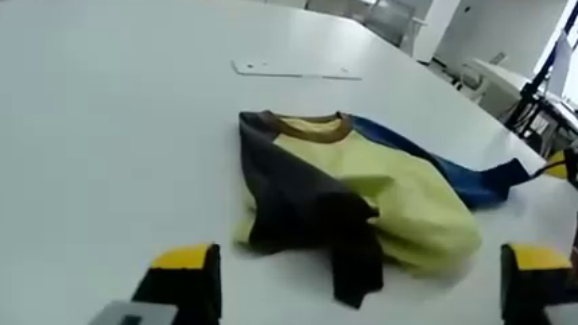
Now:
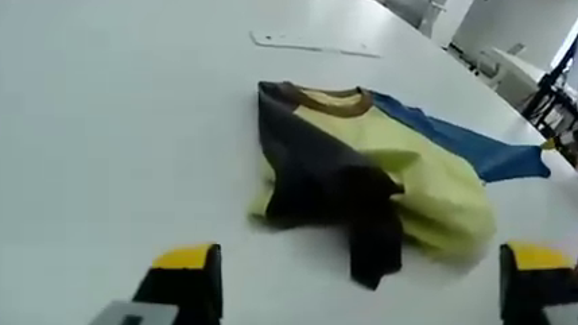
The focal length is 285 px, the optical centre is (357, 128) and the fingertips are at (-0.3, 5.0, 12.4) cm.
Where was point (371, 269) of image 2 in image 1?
[354, 289]
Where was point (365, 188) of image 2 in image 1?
[343, 213]
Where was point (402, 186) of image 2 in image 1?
[377, 210]
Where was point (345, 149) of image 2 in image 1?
[323, 176]
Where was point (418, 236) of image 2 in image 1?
[397, 256]
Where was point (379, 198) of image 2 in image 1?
[357, 222]
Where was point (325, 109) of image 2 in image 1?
[305, 137]
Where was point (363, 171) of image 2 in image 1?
[339, 198]
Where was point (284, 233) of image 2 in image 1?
[268, 258]
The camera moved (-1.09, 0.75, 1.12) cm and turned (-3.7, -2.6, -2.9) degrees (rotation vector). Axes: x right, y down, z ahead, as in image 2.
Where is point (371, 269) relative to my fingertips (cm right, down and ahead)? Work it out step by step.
In image 1: (354, 289)
Lens distortion: too large to triangulate
Depth by eye ≈ 21.2 cm
Right of the camera ≈ 1.1 cm
Down from the camera ≈ 11.5 cm
Offset = (right, down, depth) - fingertips = (1.1, 11.5, 21.2) - (-0.3, 5.0, 12.4) = (1.4, 6.5, 8.8) cm
Between the fingers? no
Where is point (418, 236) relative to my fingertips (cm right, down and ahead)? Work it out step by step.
In image 1: (397, 256)
Lens distortion: too large to triangulate
Depth by eye ≈ 23.9 cm
Right of the camera ≈ 5.4 cm
Down from the camera ≈ 9.7 cm
Offset = (right, down, depth) - fingertips = (5.4, 9.7, 23.9) - (-0.3, 5.0, 12.4) = (5.7, 4.7, 11.5) cm
Between the fingers? no
